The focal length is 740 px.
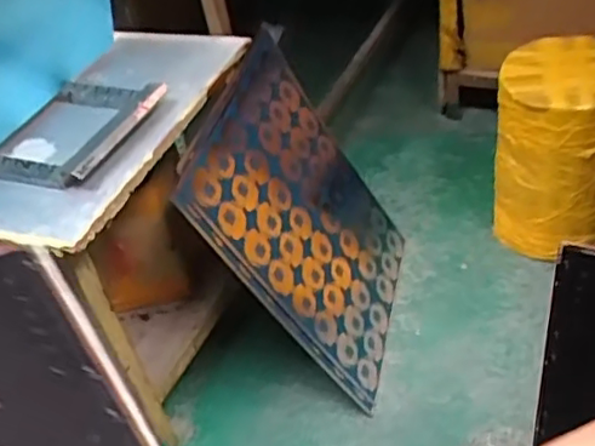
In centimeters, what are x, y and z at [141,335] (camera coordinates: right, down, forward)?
(-23.2, 16.7, 110.8)

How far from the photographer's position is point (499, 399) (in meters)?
1.16

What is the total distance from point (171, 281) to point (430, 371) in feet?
1.47

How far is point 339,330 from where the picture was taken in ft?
3.81

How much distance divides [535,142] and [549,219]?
0.17 metres

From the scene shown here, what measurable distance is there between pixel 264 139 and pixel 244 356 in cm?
35.1

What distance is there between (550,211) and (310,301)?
49.3 centimetres

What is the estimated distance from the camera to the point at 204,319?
114.7 cm

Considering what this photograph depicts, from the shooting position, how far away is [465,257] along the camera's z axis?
140.9 centimetres

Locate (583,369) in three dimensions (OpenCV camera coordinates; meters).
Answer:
(0.273, 0.140, 0.702)

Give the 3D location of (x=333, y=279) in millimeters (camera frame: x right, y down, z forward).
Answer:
(58, 90, 1189)

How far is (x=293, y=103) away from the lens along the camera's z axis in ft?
3.95

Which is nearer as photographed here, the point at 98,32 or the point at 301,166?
the point at 98,32

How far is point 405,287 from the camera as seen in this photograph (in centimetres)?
132.9

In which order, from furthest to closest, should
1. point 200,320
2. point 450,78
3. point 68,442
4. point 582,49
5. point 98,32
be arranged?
point 450,78 → point 582,49 → point 200,320 → point 98,32 → point 68,442

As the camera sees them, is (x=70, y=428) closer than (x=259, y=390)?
Yes

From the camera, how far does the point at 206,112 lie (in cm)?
100.0

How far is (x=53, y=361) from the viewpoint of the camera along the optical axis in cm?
37.6

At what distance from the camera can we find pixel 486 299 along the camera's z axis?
134.0 cm

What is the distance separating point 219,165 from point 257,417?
1.383 feet

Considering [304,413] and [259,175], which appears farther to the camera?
[304,413]

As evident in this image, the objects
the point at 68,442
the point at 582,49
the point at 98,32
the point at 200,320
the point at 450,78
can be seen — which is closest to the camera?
the point at 68,442

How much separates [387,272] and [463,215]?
9.87 inches
